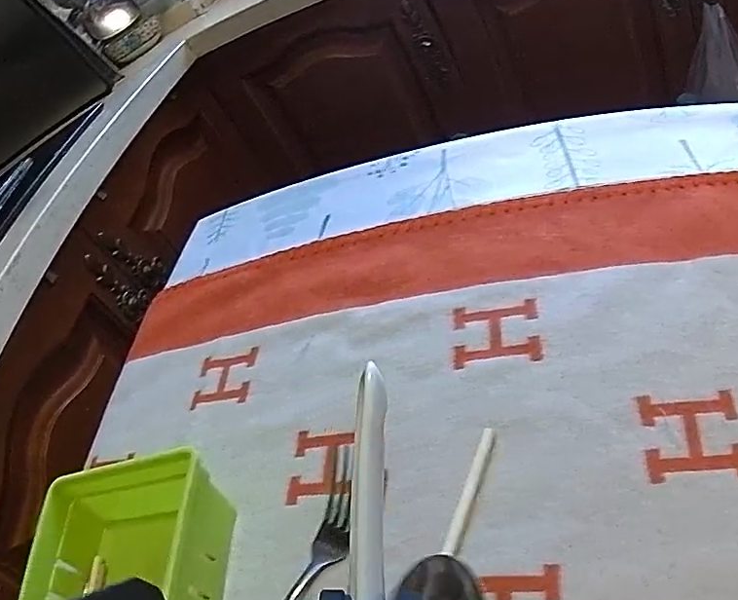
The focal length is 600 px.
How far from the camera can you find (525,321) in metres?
0.309

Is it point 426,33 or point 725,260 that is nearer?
point 725,260

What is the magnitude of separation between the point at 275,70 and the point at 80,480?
739mm

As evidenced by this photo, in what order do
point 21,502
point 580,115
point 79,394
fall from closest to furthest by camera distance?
point 21,502 < point 79,394 < point 580,115

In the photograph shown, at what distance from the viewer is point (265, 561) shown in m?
0.269

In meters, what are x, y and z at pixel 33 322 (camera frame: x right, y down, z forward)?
(-0.315, 0.004, 0.507)

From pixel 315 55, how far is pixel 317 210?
48.5cm

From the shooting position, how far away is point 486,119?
901 millimetres

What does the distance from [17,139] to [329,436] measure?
33.50 inches

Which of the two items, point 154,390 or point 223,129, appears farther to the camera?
point 223,129

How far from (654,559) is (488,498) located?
0.078m

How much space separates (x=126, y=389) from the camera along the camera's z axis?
422mm

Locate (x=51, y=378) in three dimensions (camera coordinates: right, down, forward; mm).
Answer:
(-305, 59, 517)

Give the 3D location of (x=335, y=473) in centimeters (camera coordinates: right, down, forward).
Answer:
(-1.7, 8.6, 29.0)

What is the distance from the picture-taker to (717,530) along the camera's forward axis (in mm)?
195

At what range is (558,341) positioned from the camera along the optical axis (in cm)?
29.2

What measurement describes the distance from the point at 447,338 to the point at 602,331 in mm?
83

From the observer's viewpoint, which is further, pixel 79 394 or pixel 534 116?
pixel 534 116

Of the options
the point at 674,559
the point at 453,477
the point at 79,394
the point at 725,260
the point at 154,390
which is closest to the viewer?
the point at 674,559

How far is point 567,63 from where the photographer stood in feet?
2.679

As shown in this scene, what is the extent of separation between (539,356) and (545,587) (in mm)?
119

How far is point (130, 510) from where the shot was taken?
1.040 ft

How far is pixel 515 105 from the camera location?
0.877m
